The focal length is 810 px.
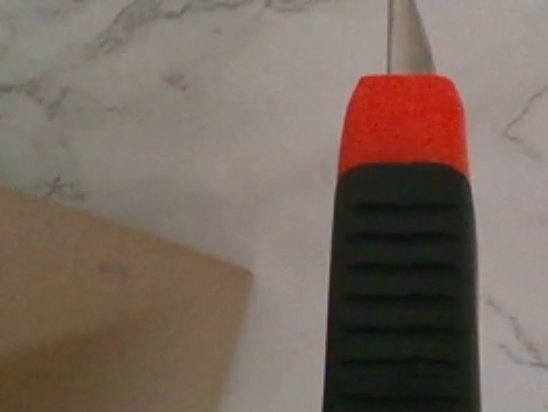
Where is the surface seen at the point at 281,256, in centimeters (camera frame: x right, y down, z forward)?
(0.2, 1.2, 19.0)

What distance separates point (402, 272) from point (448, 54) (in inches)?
4.64

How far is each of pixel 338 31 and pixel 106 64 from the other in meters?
0.061

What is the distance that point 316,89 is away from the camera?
7.51 inches

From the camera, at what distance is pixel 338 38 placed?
0.190 metres

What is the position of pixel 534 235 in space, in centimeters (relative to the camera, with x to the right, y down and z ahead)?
(5.6, 0.6, 16.9)

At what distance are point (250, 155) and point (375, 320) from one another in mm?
128

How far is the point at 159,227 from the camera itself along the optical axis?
203 mm

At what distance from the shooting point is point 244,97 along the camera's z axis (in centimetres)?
19.7

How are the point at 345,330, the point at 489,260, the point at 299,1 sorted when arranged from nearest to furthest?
the point at 345,330 → the point at 489,260 → the point at 299,1

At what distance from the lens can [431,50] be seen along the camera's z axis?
18.1 cm

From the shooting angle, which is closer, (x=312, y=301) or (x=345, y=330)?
(x=345, y=330)

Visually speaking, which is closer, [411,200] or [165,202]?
[411,200]

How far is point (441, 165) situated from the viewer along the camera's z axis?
0.075 metres

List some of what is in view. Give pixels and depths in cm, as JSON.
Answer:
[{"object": "black utility knife", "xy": [398, 363], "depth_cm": 6.9}]

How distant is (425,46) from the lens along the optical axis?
180 millimetres

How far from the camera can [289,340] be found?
0.615 ft

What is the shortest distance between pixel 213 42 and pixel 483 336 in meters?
0.095
